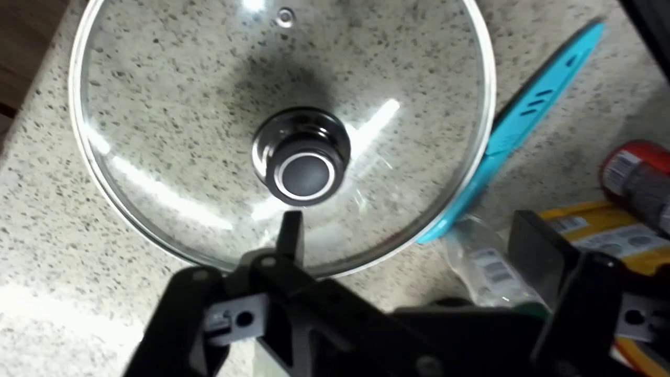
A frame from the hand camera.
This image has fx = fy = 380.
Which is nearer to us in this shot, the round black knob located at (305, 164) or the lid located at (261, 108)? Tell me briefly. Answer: Closer: the round black knob
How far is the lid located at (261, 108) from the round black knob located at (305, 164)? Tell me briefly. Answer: Around 2.5 inches.
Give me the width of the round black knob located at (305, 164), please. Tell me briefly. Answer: About 1.6 inches.
